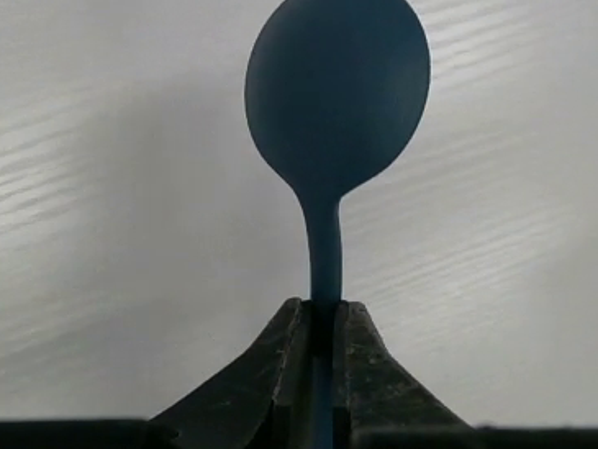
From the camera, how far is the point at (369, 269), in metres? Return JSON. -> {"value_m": 0.235}
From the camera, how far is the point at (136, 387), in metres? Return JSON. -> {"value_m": 0.215}
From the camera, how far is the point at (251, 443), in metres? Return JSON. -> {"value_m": 0.068}
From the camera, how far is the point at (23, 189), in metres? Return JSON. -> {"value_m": 0.204}
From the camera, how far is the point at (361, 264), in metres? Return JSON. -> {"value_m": 0.233}
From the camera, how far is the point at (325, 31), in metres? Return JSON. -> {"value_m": 0.128}
